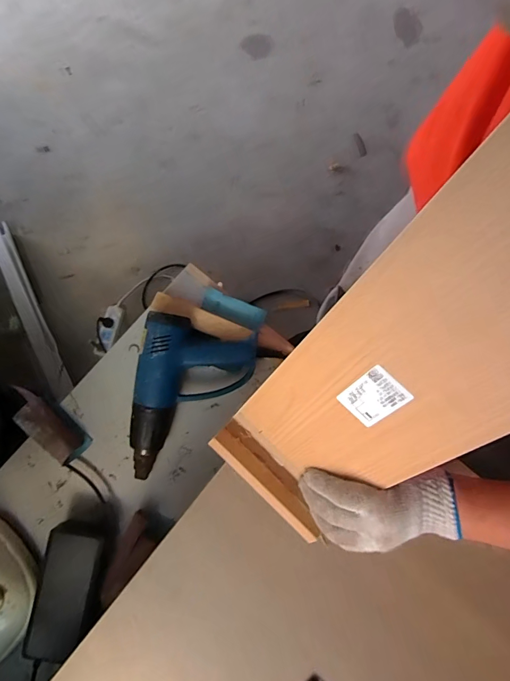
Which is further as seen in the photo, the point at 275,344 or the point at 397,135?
the point at 397,135

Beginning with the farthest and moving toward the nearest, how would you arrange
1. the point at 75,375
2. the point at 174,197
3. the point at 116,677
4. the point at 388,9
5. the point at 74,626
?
the point at 388,9 → the point at 174,197 → the point at 75,375 → the point at 74,626 → the point at 116,677

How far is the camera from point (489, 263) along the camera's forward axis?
0.242 metres

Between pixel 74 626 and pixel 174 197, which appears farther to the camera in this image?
pixel 174 197

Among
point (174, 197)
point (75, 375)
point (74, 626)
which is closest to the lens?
point (74, 626)

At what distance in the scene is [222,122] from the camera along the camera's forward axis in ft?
4.806

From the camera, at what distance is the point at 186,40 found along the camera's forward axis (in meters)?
1.518

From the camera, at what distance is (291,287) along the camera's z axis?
4.322ft

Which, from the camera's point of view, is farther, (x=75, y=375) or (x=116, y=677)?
(x=75, y=375)

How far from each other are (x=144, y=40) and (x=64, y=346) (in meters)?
1.243

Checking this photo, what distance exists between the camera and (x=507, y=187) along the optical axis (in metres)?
0.217

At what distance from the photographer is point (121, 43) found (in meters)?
1.493

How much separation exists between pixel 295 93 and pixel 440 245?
150.7 cm

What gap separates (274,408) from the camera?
0.409 metres

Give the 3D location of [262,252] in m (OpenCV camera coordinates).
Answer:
(0.027, -0.307, 1.344)

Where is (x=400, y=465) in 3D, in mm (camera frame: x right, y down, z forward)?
(134, 115, 354)

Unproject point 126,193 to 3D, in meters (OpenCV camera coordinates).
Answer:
(-0.463, -0.531, 1.391)

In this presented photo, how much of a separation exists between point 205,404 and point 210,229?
842mm

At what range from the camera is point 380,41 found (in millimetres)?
1518

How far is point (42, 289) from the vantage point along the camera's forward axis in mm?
1290

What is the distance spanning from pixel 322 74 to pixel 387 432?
1.590 m

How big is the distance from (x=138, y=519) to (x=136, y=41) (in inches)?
67.75

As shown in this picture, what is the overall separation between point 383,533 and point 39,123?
171.1 centimetres
